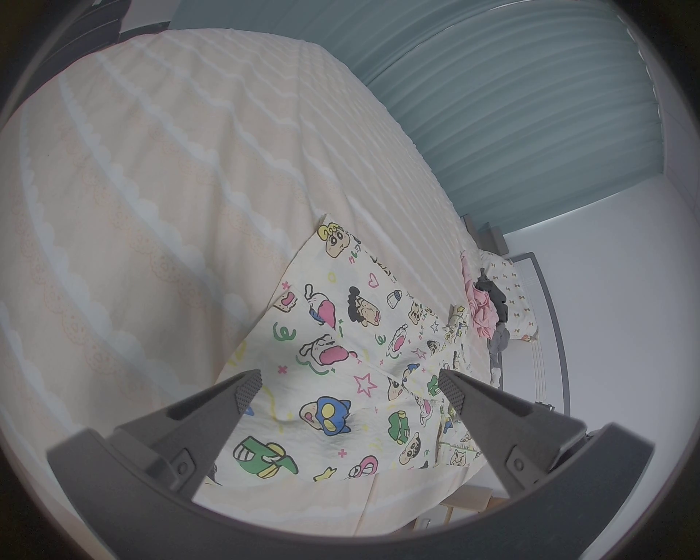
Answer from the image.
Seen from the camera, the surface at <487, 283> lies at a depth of 807 millimetres.
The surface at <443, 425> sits 282 millimetres from the camera.
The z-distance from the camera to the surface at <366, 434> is 156 millimetres.
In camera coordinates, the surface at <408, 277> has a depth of 352 millimetres.
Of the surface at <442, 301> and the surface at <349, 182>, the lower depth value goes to the surface at <349, 182>.
